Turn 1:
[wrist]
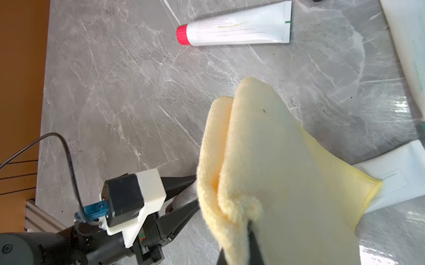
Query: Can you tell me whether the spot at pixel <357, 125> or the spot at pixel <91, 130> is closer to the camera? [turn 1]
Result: the spot at pixel <357, 125>
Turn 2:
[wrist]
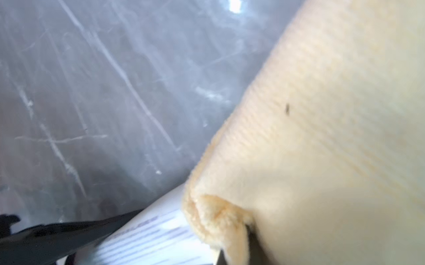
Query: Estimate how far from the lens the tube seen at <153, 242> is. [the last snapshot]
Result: 12 cm
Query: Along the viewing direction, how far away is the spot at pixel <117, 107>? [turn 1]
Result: 46 cm
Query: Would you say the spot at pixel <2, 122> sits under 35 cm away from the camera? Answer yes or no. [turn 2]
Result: yes
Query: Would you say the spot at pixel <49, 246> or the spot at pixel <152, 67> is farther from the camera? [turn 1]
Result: the spot at pixel <152, 67>
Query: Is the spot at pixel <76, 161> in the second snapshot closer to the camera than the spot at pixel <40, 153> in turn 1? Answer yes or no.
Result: yes
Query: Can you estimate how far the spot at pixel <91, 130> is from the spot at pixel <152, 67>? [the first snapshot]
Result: 21 cm
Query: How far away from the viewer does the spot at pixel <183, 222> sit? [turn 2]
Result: 10 cm
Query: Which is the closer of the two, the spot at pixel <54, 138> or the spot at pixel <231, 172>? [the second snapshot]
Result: the spot at pixel <231, 172>
